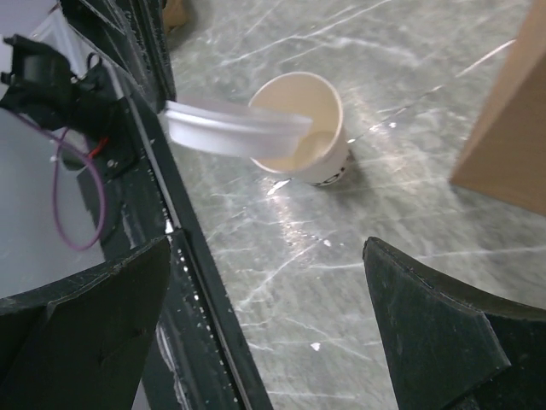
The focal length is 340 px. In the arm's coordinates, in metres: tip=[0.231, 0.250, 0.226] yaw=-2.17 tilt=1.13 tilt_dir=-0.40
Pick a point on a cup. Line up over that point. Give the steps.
Cup: pixel (317, 162)
Spot straight below the gripper: (357, 261)
Offset right in the picture ~ -0.007 m
Offset up in the picture ~ 0.072 m
Picture right, in the arm's axes = (cos(yaw), sin(yaw)) = (cos(-2.17), sin(-2.17)) = (-0.564, -0.826)
Picture up, in the arm's axes = (-sin(yaw), cos(yaw)) = (0.826, -0.564)
Move = offset right * picture right + offset up * picture up = -0.007 * (-0.564, -0.826) + 0.072 * (0.826, -0.564) = (0.063, -0.035) m
Target = tip + move = (0.231, 0.250) + (0.063, -0.035) = (0.294, 0.215) m
Length of the move = sqrt(0.063**2 + (-0.035)**2) = 0.072 m
Lined up before moving (within 0.02 m)? 0.072 >= 0.02, so no
